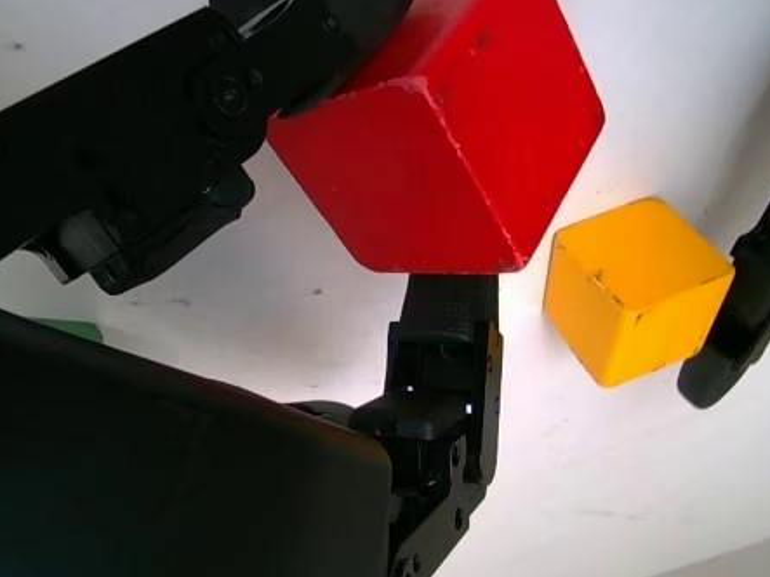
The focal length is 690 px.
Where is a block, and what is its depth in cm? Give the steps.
Position in the image: (637, 287)
Edge pixels: (552, 321), (723, 255)
Size in pixels = √((723 − 552)² + (321 − 255)²) = 183 px
True size ≈ 6.9 cm
Depth = focal length × true size ÷ size in pixels = 690 × 6.9 ÷ 183 = 26.0 cm
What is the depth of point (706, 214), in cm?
29.8
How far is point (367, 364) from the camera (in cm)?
29.2
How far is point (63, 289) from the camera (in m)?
0.211
